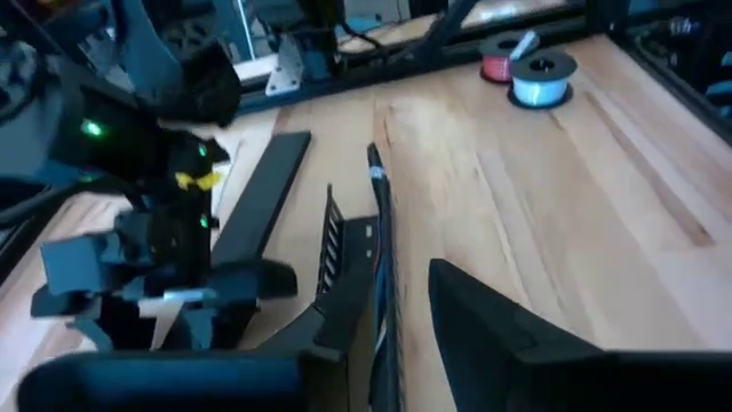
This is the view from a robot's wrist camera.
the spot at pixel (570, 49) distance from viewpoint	46.0 centimetres
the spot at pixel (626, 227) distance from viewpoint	28.3 centimetres
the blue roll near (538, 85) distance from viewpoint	38.1 centimetres
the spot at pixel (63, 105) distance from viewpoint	18.3 centimetres
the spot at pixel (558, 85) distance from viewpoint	37.8 centimetres
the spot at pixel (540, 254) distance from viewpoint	28.5 centimetres
